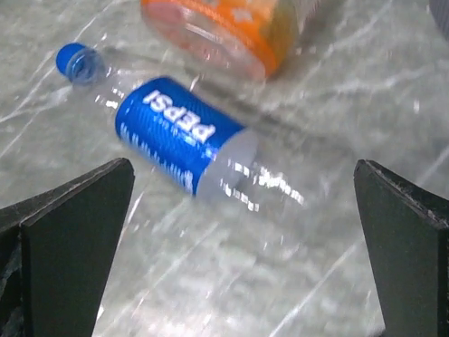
The off-center distance of the bottle at 224,162 from the gripper centerline is 0.015 m left.
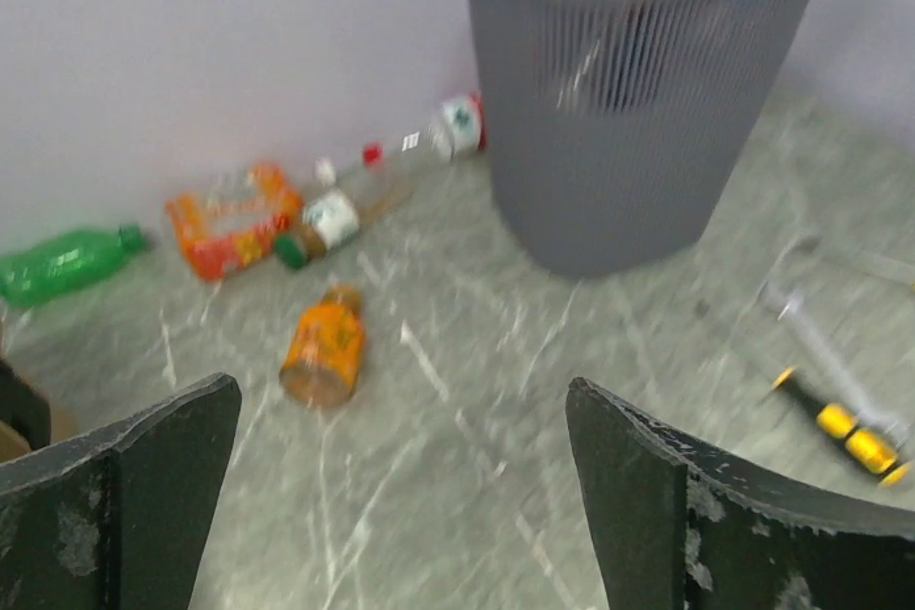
The off-center distance of the bin at 625,82 from the gripper centerline is 0.142 m right.
